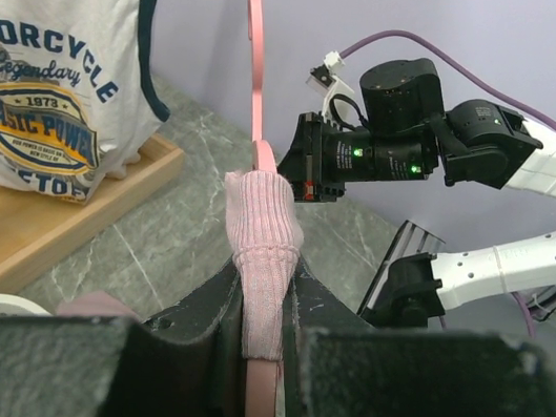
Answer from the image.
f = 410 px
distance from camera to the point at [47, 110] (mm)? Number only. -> 530
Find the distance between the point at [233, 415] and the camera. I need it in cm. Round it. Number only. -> 7
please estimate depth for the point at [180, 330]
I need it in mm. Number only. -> 71
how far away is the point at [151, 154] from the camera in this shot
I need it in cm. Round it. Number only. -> 74
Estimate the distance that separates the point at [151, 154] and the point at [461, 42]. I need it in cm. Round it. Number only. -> 56
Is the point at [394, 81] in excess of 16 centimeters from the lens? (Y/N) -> Y
